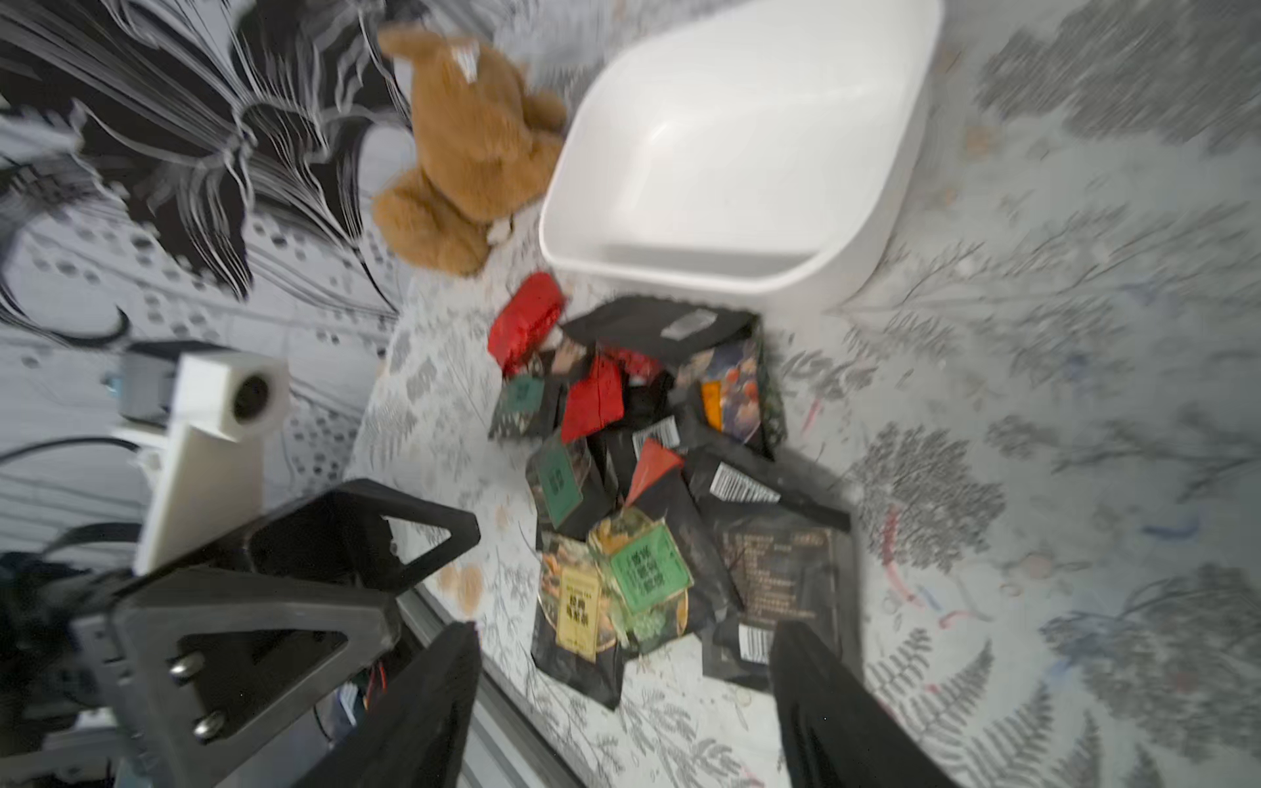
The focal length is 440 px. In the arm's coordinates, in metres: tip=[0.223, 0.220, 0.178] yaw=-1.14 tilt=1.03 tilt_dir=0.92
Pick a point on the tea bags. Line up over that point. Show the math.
Tea bags: pixel (641, 567)
Going straight down, the gripper lands at: (831, 619)
Gap right in the image ≈ -0.105 m
Gap up in the image ≈ 0.024 m
Image right, in the arm's axes = (cos(yaw), sin(yaw)) = (cos(-1.14), sin(-1.14)) = (0.418, -0.909)
Image up, in the arm's axes = (-sin(yaw), cos(yaw)) = (0.909, 0.418)
Move = gap right × image right + gap up × image up = -0.105 × (0.418, -0.909) + 0.024 × (0.909, 0.418) = (-0.022, 0.105) m
Target = tip + move = (0.223, 0.220) + (-0.022, 0.105) = (0.201, 0.325) m
Length of the move = √((-0.022)² + 0.105²) = 0.107 m
Lined up before moving (within 0.02 m)? 0.107 ≥ 0.02, so no
